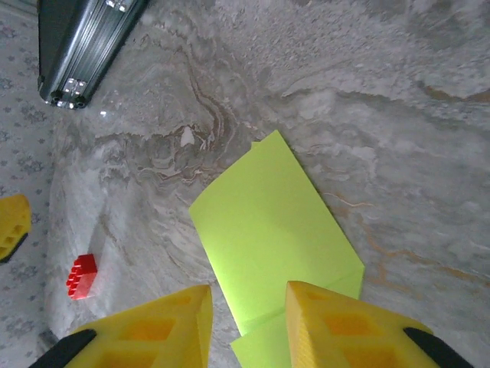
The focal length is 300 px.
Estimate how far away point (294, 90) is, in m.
0.19
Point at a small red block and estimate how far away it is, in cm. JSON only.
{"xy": [82, 275], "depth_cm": 40.2}
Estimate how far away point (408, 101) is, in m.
0.14
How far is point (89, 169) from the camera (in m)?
0.46
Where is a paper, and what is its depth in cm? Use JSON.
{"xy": [269, 233], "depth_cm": 18.4}
